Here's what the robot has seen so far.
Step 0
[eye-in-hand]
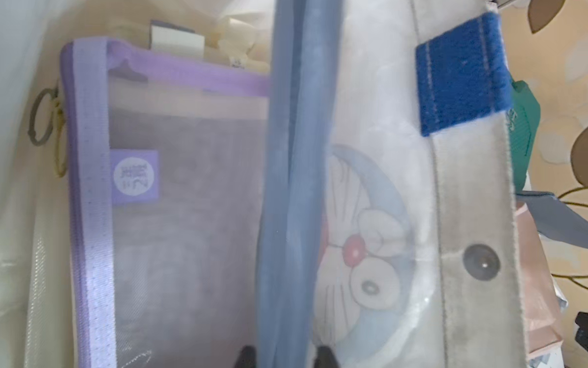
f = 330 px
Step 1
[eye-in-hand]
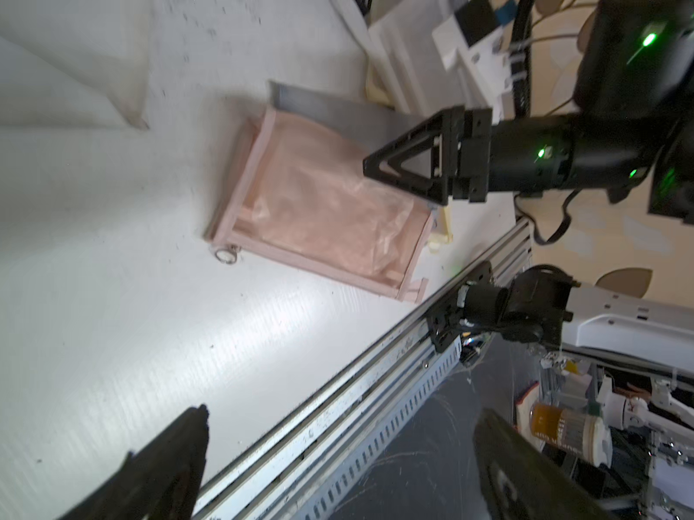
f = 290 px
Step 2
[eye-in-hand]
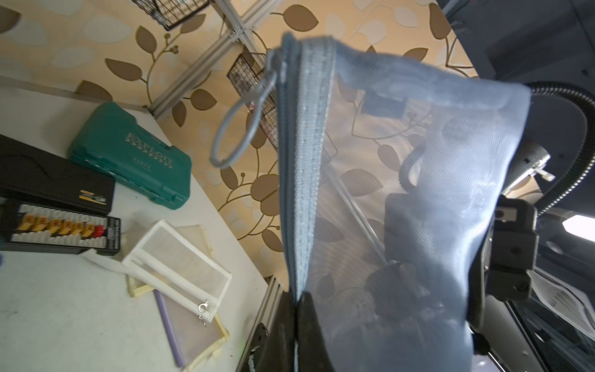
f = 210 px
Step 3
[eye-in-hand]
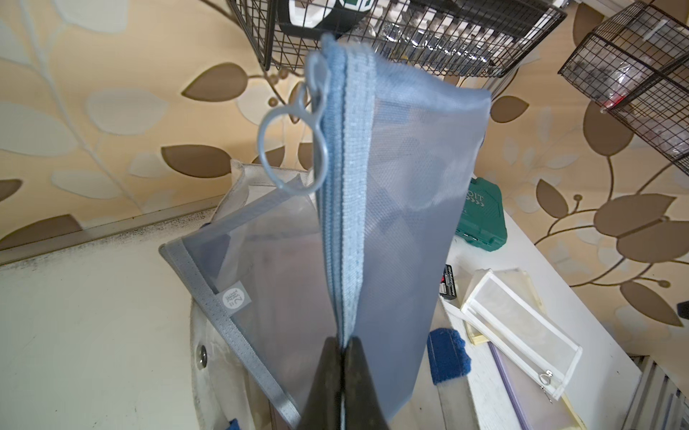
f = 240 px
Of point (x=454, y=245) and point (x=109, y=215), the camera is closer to point (x=109, y=215).
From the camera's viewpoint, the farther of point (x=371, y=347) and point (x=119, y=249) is point (x=119, y=249).
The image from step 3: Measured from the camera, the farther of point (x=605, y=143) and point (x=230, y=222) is point (x=605, y=143).
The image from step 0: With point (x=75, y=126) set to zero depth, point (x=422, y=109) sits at 3 cm.
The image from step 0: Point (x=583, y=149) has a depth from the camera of 61 cm.
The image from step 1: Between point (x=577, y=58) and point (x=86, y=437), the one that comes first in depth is point (x=86, y=437).
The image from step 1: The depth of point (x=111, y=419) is 21 cm.
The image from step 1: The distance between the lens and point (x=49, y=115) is 18 cm.
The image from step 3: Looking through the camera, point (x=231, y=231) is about 20 cm away.
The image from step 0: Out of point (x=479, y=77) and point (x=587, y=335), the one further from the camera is point (x=587, y=335).
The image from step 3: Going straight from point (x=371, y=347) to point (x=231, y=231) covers 14 cm.
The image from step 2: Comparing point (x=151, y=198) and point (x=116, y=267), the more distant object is point (x=151, y=198).
